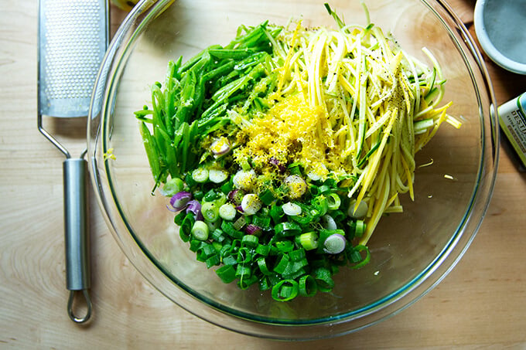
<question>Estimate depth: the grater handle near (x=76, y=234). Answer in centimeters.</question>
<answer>~45 centimeters.</answer>
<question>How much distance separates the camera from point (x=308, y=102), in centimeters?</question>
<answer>~40 centimeters.</answer>
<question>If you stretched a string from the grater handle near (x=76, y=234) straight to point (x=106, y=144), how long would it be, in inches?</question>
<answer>~3 inches.</answer>
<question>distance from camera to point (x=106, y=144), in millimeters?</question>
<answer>~438 millimeters.</answer>
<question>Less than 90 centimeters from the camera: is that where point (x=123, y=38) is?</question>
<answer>Yes.</answer>
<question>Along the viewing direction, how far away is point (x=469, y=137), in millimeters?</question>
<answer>~451 millimeters.</answer>
